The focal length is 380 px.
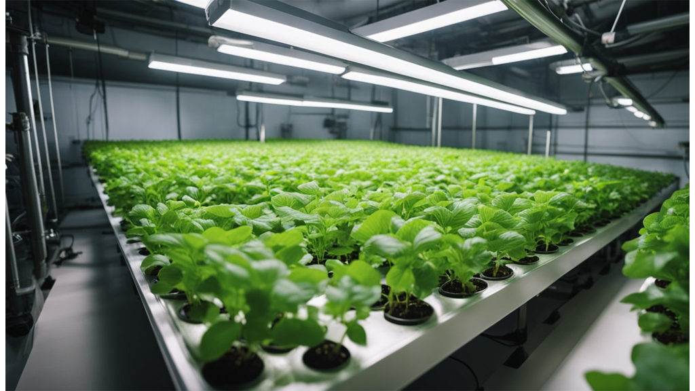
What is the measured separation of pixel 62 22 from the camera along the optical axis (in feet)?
18.7

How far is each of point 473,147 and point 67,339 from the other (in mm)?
6588

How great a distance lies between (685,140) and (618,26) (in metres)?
4.49

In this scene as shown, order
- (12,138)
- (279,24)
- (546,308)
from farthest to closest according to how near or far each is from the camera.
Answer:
(12,138), (546,308), (279,24)

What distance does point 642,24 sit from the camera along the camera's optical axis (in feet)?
9.09

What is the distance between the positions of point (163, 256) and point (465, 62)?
2.67 meters

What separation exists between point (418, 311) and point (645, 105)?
17.6 ft

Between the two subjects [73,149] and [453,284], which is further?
[73,149]

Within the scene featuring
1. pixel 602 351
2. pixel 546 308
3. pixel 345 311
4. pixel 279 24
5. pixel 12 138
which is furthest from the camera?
pixel 12 138

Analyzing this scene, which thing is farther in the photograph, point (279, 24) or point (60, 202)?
point (60, 202)

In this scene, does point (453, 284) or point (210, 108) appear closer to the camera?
point (453, 284)

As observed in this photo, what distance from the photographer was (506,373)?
1.26m

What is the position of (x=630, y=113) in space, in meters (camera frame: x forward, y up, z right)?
(8.43, 1.84, 6.33)

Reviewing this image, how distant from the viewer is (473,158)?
4410 millimetres

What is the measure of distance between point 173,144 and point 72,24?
2.78 meters

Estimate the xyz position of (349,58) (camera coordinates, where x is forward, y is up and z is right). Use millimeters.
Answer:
(1833, 664, 8)

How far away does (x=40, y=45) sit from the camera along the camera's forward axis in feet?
16.3

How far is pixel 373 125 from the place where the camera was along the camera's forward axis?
11680 millimetres

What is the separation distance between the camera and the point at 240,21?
52.3 inches

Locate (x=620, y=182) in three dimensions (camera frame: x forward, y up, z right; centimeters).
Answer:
(186, 6, 134)

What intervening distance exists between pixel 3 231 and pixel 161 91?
6434mm

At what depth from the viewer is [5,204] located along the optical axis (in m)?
1.86

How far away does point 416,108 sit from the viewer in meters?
11.9
